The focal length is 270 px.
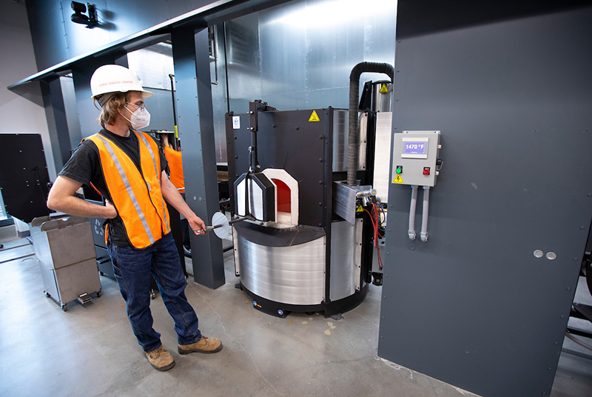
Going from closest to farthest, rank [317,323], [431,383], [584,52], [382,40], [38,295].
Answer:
[584,52] < [431,383] < [317,323] < [38,295] < [382,40]

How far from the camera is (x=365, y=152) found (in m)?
1.99

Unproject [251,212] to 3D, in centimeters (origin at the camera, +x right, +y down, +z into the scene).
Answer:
(-31, 10, 186)

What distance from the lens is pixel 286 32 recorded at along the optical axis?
3.57 m

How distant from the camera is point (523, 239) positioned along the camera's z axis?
1194mm

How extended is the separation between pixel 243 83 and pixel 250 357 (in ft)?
12.2

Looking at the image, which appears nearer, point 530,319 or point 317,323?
point 530,319

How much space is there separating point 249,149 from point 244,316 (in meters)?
1.28

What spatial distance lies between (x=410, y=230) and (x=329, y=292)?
2.84ft

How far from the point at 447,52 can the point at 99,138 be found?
65.9 inches

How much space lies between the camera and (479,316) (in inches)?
52.6

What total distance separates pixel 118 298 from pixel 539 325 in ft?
9.64

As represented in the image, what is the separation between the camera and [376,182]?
2584 millimetres

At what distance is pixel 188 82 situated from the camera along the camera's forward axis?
2178 millimetres

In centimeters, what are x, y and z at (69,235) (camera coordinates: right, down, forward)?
(-187, 31, 221)

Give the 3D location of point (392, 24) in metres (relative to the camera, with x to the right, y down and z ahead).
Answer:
(1.04, -1.88, 2.89)

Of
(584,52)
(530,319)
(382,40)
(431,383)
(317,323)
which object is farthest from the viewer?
(382,40)

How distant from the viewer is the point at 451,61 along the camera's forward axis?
1.20m

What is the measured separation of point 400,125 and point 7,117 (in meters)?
5.14

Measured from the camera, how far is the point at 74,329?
1.97 m

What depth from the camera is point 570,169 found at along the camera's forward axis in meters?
1.08

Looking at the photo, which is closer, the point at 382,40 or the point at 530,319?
the point at 530,319

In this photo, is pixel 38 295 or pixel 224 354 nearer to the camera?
pixel 224 354
